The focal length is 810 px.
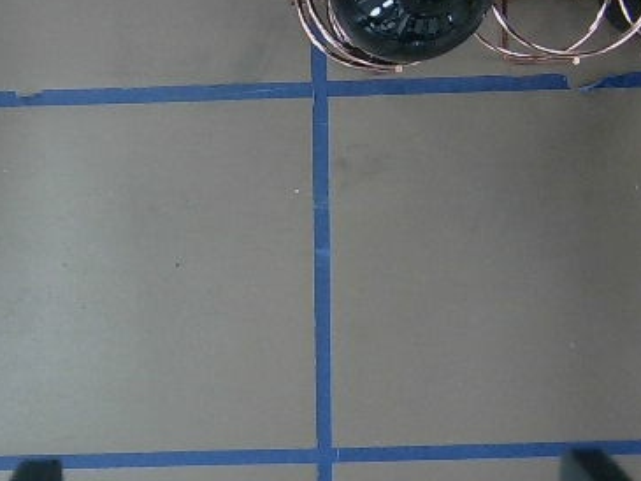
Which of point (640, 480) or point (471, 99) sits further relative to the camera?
point (640, 480)

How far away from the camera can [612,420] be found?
56.1cm

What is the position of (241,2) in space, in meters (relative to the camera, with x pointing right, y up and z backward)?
(-0.048, 0.147, -0.488)

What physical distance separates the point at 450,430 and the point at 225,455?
0.149 meters

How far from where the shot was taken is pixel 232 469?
0.550 m

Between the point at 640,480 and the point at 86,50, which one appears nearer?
the point at 86,50

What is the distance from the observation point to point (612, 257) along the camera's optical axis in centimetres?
53.8

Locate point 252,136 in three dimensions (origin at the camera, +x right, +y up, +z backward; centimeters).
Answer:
(-4.3, 6.6, -50.6)

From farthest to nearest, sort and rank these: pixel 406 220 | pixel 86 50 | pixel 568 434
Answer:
pixel 568 434 > pixel 406 220 > pixel 86 50

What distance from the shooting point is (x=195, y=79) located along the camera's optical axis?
1.627 feet

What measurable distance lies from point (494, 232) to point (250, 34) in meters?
0.199

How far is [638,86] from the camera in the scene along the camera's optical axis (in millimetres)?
517

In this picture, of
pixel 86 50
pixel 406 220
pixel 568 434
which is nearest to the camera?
pixel 86 50

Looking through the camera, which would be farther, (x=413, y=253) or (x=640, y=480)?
(x=640, y=480)

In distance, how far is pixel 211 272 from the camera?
522 mm

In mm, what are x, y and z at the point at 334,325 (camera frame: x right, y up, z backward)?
(9, -55, -535)

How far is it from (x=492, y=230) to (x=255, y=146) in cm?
16.0

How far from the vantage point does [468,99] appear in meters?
0.511

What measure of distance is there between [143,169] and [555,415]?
0.313m

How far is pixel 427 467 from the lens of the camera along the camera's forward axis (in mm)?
558

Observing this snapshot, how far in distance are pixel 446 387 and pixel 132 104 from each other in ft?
0.896

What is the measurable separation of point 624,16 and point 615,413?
258 millimetres

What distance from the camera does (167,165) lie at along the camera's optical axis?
50.6 cm
